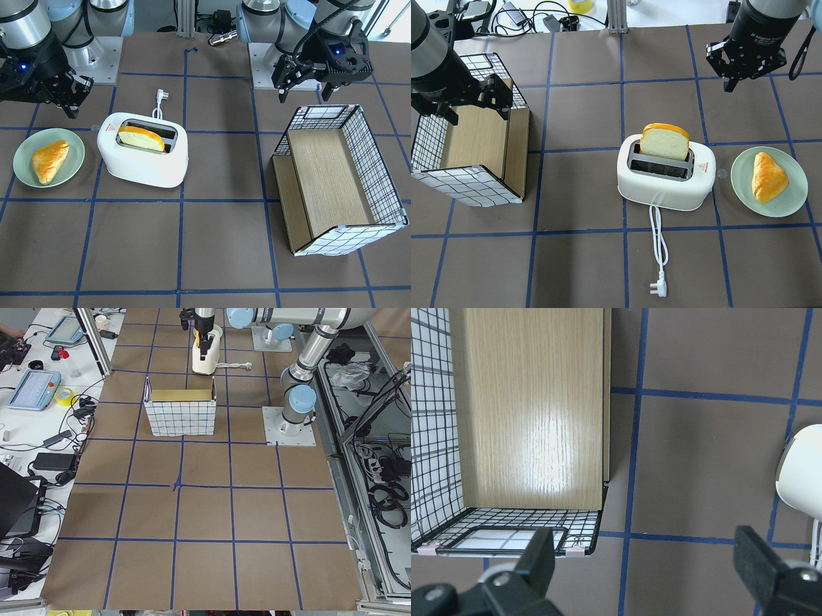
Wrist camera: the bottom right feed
Q1. How much distance separates the camera from the surface at (x=466, y=539), in inches? Leave out the unit.
A1. 14.2

Q2. Is the basket seen at (x=579, y=521) in excess of 25 inches from the lens? Answer yes or no.
A2. no

Q3. How much distance separates the camera from the toaster seen at (x=801, y=477), in inches? Leave out the unit.
A3. 17.0

Q4. Please tell me the depth of the surface at (x=629, y=444) as seen from the camera. Use inches. Leave out the unit.
A4. 18.6

Q5. Is the surface at (x=712, y=499) less than 30 inches from the camera? Answer yes or no.
A5. yes

Q6. Estimate how far from the lens the surface at (x=468, y=399) is. Use inches. Leave out the unit.
A6. 16.0

Q7. Can you tell how far the surface at (x=531, y=497) is from the camera, in inches? Leave out the unit.
A7. 17.2

Q8. how far apart the surface at (x=712, y=499) and the basket seen at (x=579, y=521)
Use inches. Leave out the unit.
A8. 8.7

